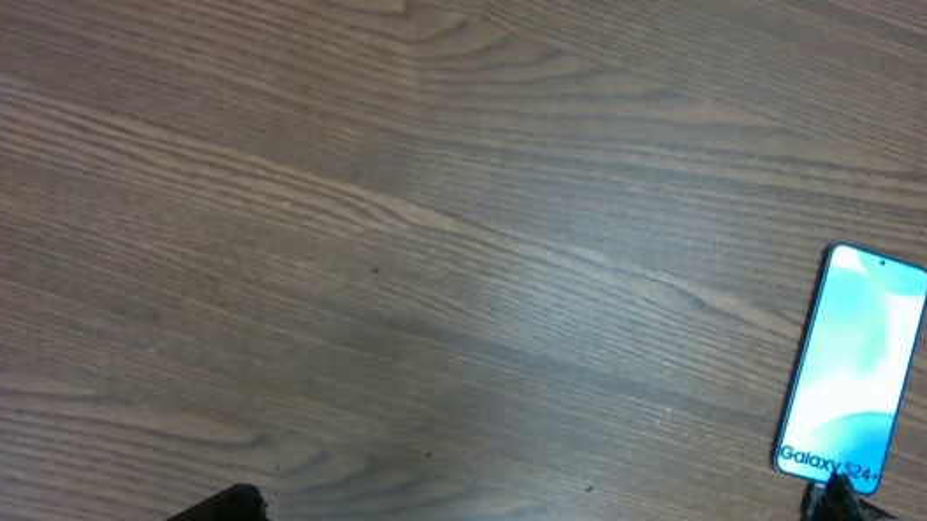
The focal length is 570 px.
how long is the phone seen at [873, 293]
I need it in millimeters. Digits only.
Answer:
156
